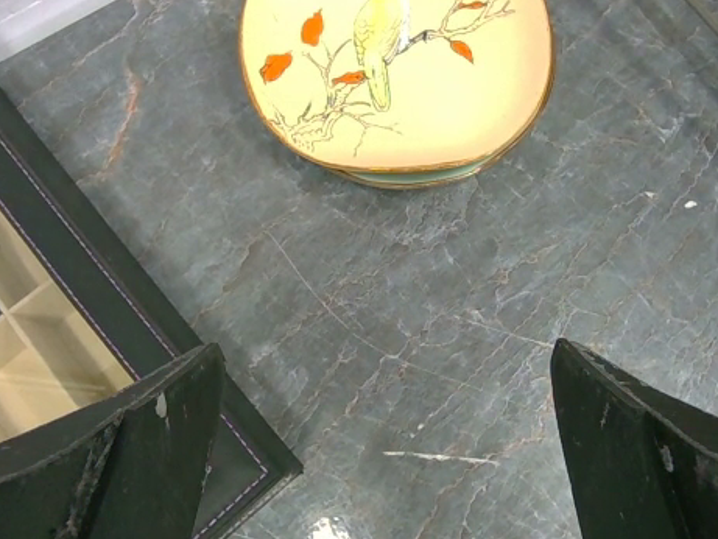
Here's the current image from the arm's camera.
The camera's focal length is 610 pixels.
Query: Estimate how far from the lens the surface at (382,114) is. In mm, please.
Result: 393
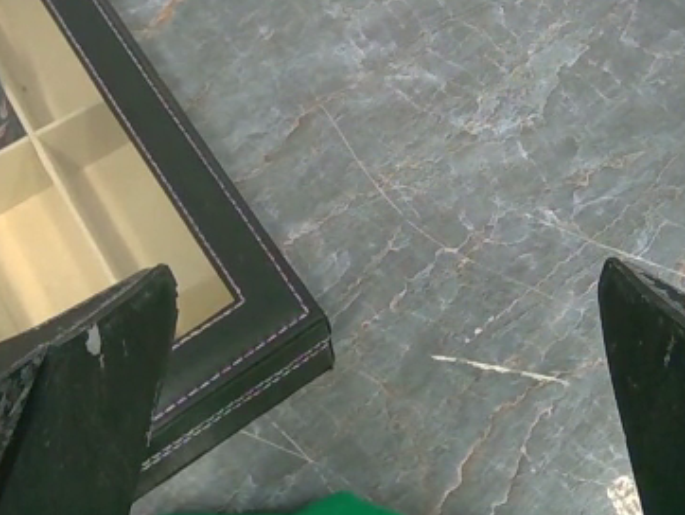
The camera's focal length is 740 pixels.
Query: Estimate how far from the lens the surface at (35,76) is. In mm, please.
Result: 374
